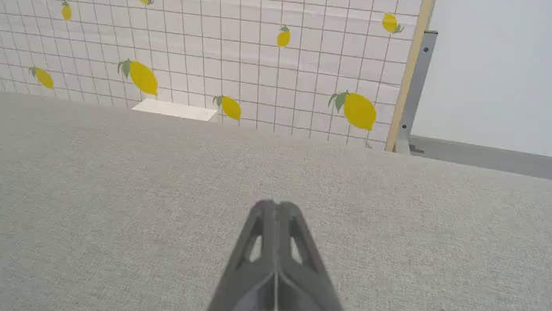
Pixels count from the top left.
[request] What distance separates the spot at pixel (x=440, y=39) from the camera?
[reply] 103.0 cm
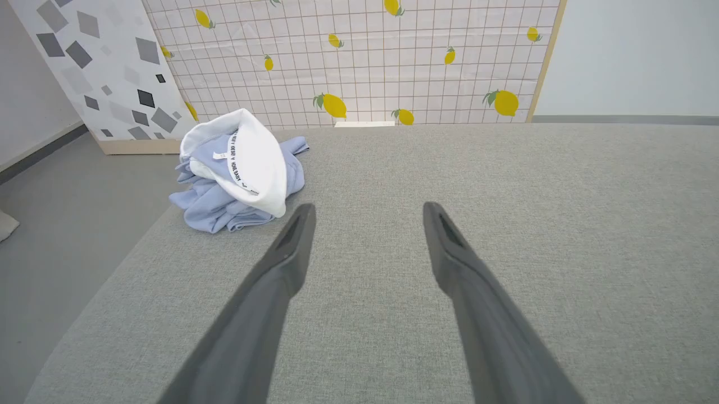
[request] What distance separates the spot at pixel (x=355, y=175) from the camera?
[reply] 35.8 cm
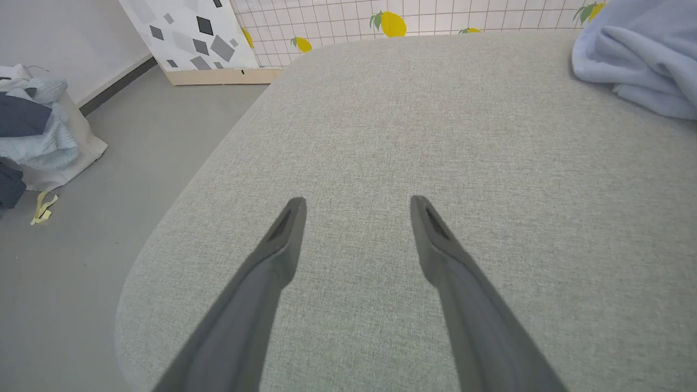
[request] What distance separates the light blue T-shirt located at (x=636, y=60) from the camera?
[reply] 20.7 cm
